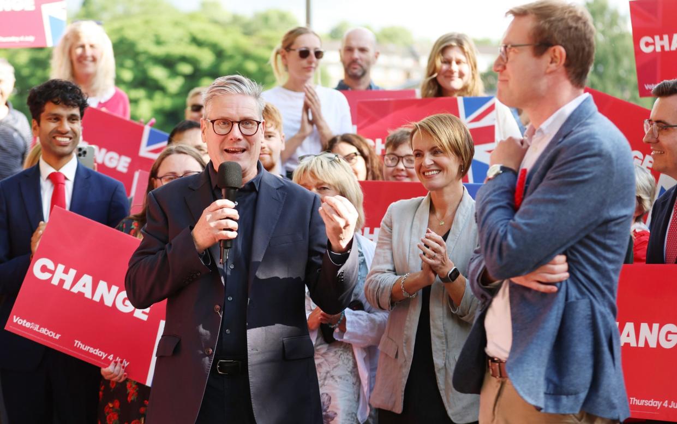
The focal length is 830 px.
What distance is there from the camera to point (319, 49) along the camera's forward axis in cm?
708

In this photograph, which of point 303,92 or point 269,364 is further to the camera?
point 303,92

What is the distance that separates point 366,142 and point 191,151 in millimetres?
1517

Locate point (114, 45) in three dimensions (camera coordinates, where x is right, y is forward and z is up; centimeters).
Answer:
(-1425, 5297, 1056)

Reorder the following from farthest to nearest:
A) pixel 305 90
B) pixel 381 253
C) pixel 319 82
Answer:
pixel 319 82
pixel 305 90
pixel 381 253

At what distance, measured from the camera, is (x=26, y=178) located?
5094 mm

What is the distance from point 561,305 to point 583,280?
11 cm

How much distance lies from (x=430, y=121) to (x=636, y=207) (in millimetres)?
1661

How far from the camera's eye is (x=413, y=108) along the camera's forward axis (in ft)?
21.2

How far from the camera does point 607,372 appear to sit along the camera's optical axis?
8.49 ft

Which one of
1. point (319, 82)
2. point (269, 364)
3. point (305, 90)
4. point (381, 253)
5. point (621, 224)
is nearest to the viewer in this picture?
point (621, 224)

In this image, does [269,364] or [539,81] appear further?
[269,364]

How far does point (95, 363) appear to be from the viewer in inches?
177

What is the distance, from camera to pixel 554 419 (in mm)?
2668

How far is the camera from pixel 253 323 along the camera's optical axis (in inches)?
130

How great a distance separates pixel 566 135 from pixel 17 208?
3.51m

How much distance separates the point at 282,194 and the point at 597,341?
1471 mm

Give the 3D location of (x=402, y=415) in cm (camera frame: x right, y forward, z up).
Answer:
(32, 414, -101)

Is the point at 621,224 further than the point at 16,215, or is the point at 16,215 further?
the point at 16,215

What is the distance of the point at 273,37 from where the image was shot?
63156 millimetres

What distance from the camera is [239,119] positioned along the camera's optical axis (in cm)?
346

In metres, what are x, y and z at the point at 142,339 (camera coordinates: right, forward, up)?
(-1.08, 4.57, -0.70)

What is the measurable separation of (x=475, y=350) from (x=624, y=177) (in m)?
0.78
